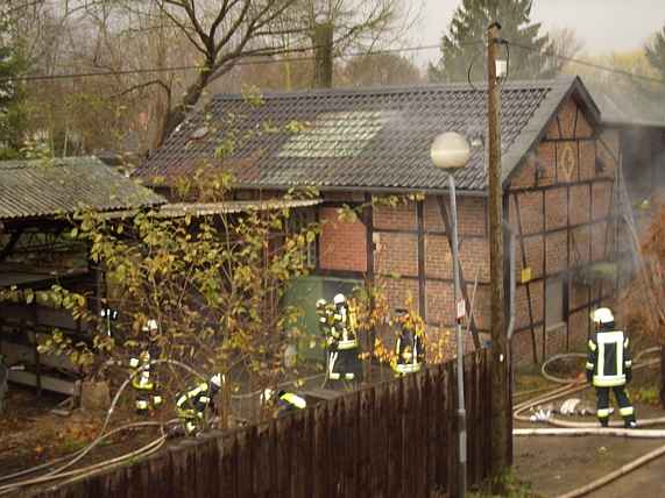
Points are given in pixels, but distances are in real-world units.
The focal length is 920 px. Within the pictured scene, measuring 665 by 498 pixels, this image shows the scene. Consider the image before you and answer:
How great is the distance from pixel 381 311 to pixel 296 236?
5.33 m

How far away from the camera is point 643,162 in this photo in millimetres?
23063

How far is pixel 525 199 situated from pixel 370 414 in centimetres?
927

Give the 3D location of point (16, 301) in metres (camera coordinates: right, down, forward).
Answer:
(-5.97, 1.00, 17.43)

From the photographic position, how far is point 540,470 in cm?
1085

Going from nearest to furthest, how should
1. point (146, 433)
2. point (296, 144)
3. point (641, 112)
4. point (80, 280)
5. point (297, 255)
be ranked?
point (297, 255) < point (146, 433) < point (80, 280) < point (296, 144) < point (641, 112)

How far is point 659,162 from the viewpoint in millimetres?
23625

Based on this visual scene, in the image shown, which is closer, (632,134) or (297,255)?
(297,255)

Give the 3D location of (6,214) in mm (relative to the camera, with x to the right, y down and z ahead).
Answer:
(-4817, -507, 13626)

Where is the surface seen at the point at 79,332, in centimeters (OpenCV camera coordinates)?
(-433, 143, 1581)

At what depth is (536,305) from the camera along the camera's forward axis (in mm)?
17430

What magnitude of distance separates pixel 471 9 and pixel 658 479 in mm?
43796

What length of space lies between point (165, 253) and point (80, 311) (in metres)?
1.76

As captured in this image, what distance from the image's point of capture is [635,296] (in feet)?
52.9

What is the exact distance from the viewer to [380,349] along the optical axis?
1283 centimetres

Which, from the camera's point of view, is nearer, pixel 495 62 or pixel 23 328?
pixel 495 62

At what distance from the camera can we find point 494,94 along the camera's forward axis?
10075 millimetres

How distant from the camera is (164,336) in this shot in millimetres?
8964

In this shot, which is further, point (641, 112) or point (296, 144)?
point (641, 112)

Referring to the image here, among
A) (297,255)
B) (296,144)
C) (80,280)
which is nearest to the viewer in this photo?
(297,255)

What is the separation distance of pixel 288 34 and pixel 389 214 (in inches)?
449

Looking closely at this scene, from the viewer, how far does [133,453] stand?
11.8 metres

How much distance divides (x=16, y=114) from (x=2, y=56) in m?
1.66
